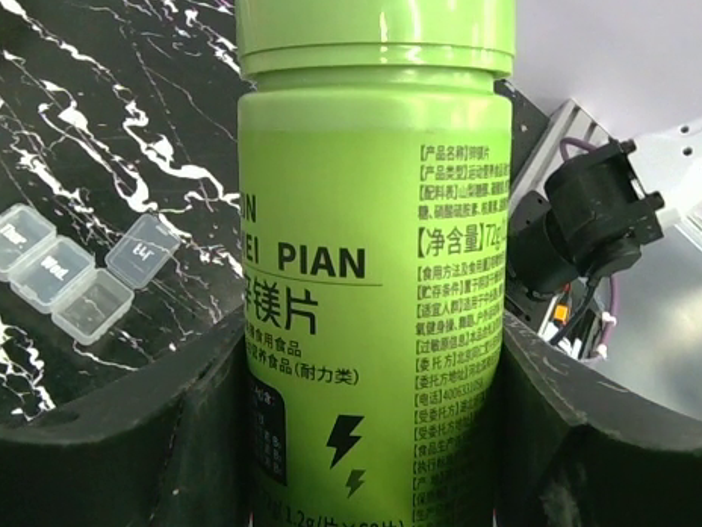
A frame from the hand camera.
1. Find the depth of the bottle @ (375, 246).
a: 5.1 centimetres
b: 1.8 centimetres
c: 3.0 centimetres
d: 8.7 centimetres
d
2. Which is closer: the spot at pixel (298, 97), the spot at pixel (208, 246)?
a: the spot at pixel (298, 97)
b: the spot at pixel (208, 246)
a
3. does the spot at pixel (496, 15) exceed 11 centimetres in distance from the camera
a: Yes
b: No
b
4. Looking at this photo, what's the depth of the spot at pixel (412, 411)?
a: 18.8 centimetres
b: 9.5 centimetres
b
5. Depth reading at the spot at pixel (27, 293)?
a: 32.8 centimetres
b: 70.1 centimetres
a
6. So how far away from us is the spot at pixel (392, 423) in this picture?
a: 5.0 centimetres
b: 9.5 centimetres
b
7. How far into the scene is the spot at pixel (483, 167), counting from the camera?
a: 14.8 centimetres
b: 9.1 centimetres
b
